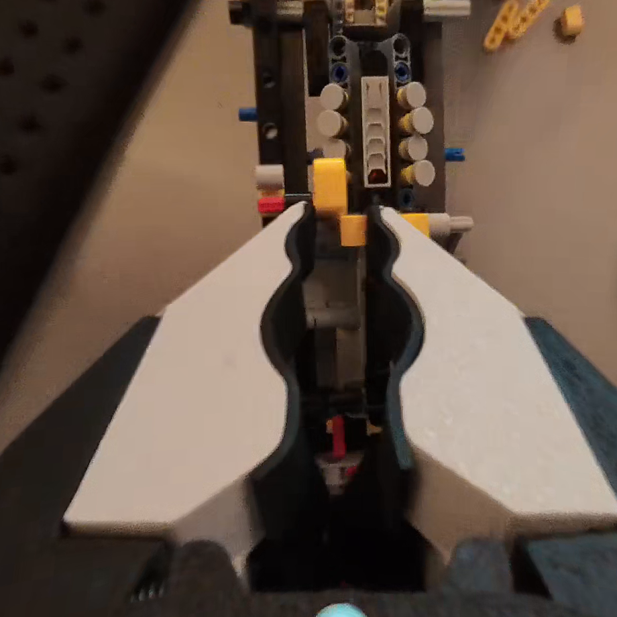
So which is further, point (30, 536) or point (165, 78)? Looks like point (165, 78).
If you measured straight from point (495, 347) to point (510, 394) with a ruler, what would you get? roughly 1.0 cm
How far from point (330, 171) is point (140, 250)? I'd say 14.4 cm.
